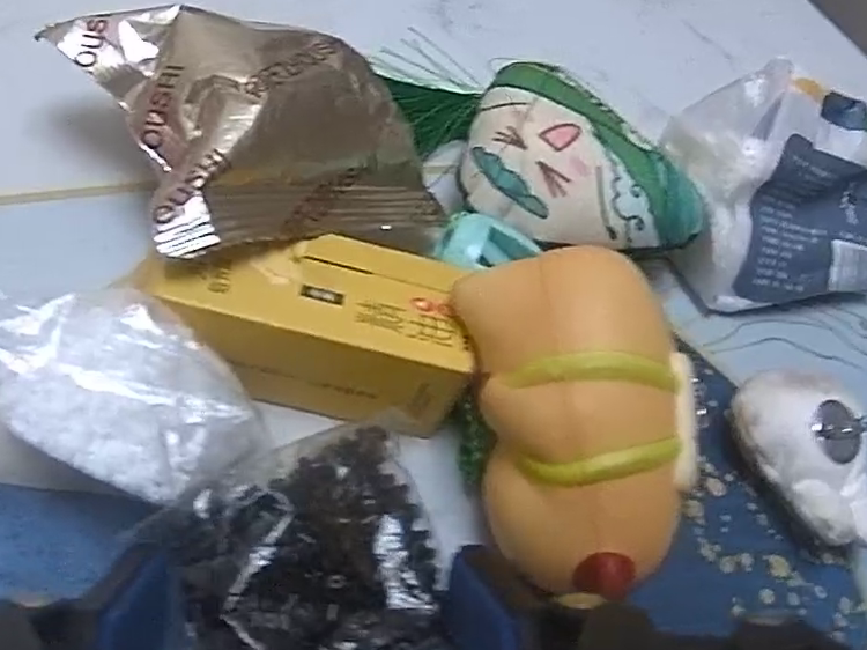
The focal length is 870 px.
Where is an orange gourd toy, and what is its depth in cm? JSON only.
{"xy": [586, 385], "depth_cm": 16.5}
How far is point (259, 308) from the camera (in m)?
0.181
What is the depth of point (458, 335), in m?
0.189
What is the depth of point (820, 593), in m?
0.205
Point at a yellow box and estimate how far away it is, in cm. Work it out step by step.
Position in the image: (342, 329)
Endpoints: (133, 277), (473, 359)
Size in pixels = sqrt((473 - 133)^2 + (359 - 277)^2) = 350 px
Actual size ≈ 7.7 cm
Depth = focal length * actual size / size in pixels = 870 * 7.7 / 350 = 19.1 cm
